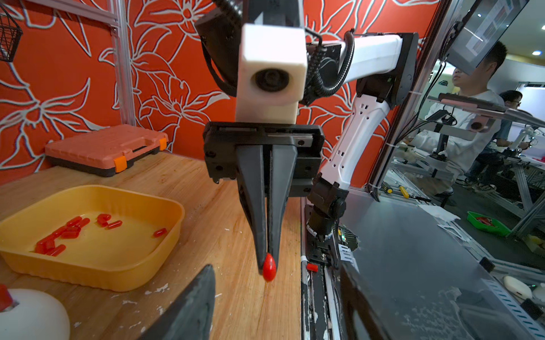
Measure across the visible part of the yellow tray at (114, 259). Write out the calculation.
Actual size ≈ 19.0 cm
Edge pixels: (79, 283), (98, 185)
Apparent size = √((98 − 79)² + (283 − 185)²) = 100 px
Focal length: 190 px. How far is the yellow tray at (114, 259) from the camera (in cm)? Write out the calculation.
Depth = focal length × actual size ÷ apparent size = 190 × 19.0 ÷ 100 = 36.1 cm
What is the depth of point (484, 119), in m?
0.601
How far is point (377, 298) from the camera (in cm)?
6.8
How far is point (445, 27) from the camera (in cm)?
55.9
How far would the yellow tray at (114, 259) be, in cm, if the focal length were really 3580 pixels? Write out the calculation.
Depth = focal length × actual size ÷ apparent size = 3580 × 19.0 ÷ 100 = 680.2 cm
